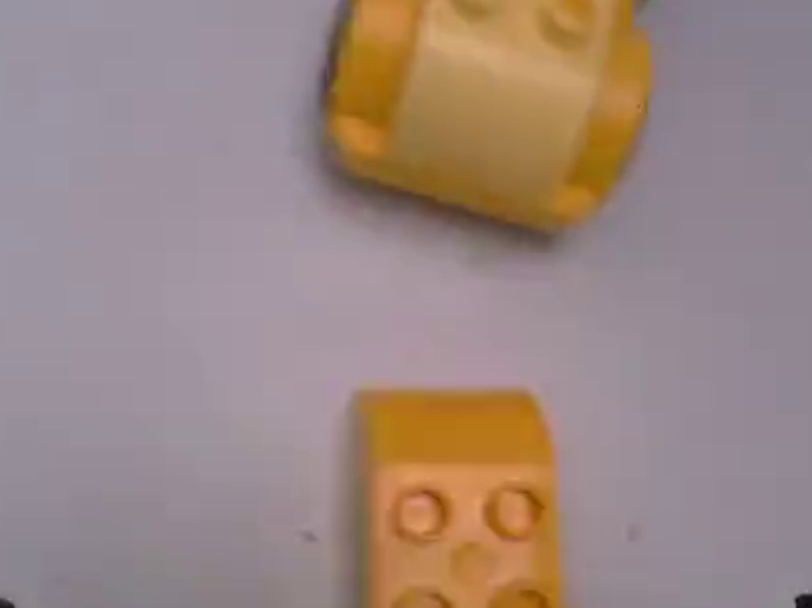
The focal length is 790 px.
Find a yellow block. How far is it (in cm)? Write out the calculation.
Pixel: (470, 570)
Opposite edges: (361, 572), (560, 567)
Apparent size = √((560 - 361)² + (572 - 567)²) = 199 px
Real size ≈ 3.3 cm
Depth = focal length × real size / apparent size = 790 × 3.3 / 199 = 13.1 cm
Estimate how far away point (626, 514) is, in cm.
15.5
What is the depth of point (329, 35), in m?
0.170
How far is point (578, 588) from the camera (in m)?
0.150
